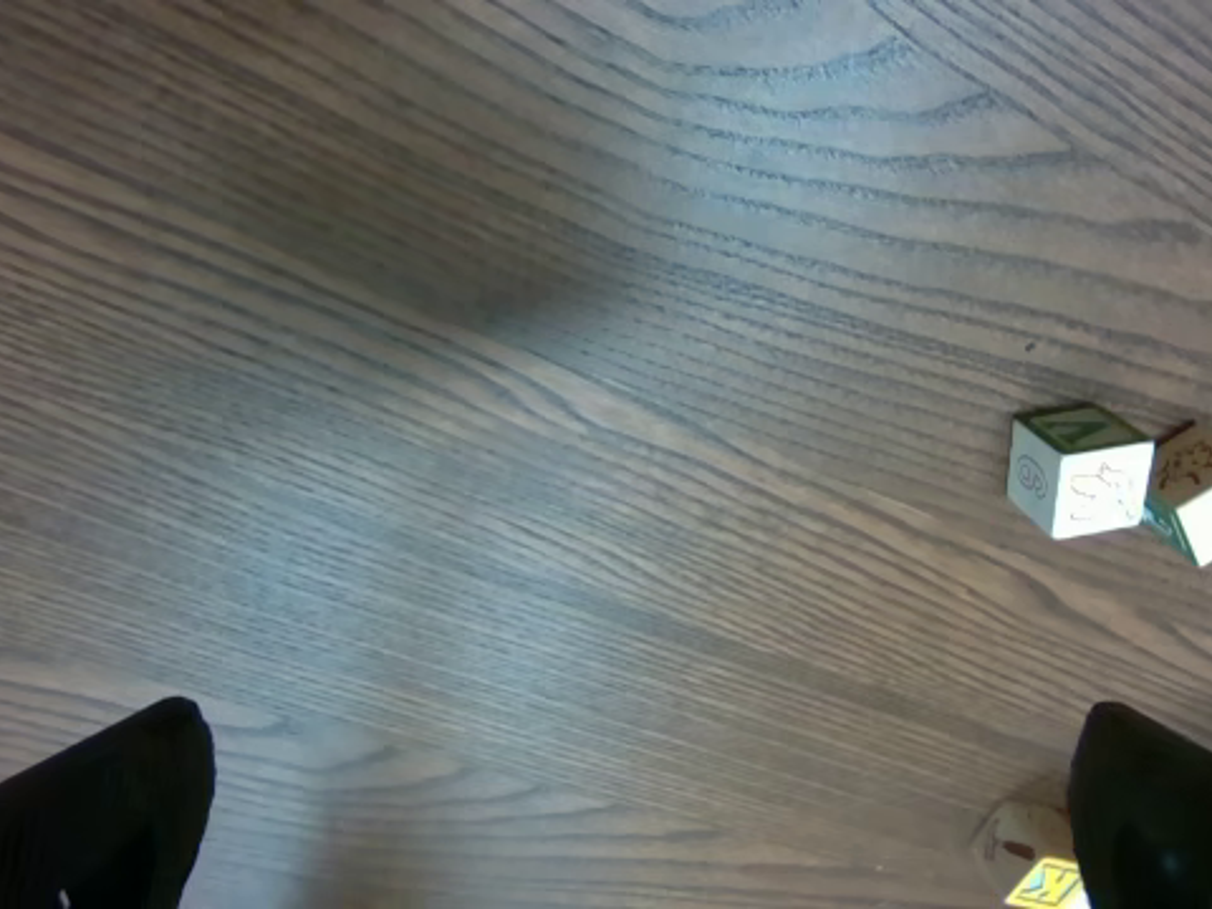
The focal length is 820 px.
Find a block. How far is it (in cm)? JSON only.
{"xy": [1084, 455], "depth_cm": 24.5}
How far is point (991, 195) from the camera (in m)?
0.237
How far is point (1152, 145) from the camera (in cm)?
23.6
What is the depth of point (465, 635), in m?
0.285
